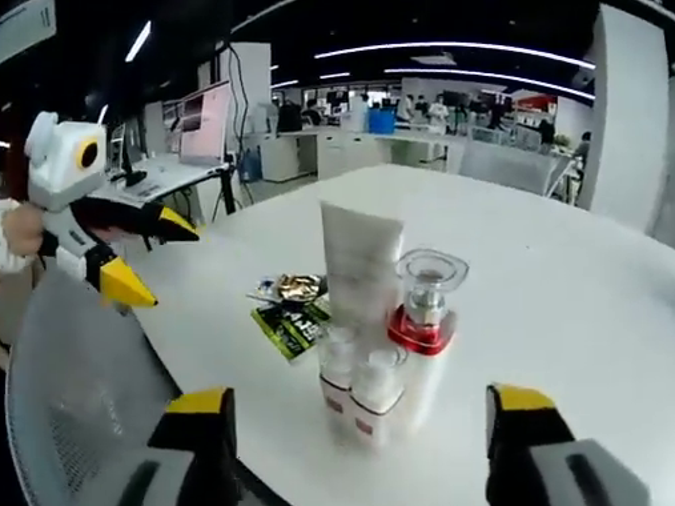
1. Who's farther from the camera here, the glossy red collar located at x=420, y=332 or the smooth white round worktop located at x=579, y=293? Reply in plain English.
Between the glossy red collar located at x=420, y=332 and the smooth white round worktop located at x=579, y=293, the greater distance from the camera belongs to the smooth white round worktop.
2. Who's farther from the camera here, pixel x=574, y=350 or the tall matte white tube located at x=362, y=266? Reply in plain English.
Between pixel x=574, y=350 and the tall matte white tube located at x=362, y=266, the greater distance from the camera belongs to pixel x=574, y=350.
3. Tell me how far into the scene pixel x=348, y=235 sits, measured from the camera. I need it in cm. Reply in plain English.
The range from the camera to pixel x=348, y=235 is 16.8 centimetres.
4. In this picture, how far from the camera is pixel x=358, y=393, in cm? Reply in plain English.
The estimated depth of pixel x=358, y=393 from the camera is 15.8 centimetres.
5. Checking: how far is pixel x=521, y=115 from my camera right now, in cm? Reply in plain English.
Pixel x=521, y=115 is at a depth of 352.1 centimetres.
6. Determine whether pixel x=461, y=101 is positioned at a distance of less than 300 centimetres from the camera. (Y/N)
N
